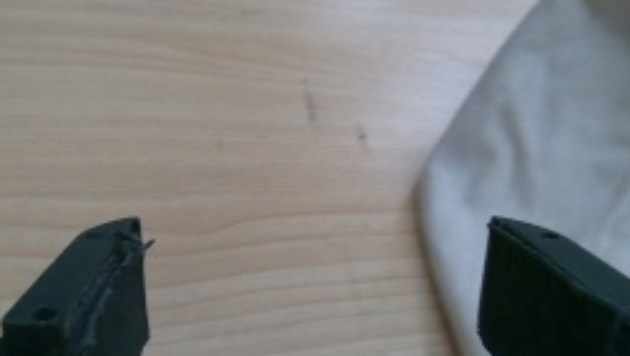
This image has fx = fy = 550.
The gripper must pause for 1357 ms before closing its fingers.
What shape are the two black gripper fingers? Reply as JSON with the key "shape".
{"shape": "blocky with sloping outer edges"}
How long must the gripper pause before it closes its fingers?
1357 ms
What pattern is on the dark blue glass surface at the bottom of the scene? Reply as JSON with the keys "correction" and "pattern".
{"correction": "The surface is not dark blue glass; it looks like light brown wood.", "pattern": "wood grain"}
Of the two, the spot at pixel (267,21) and the spot located at (628,136), which one is farther back?
I think the spot at pixel (267,21).
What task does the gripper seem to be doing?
Probably handling a cloth
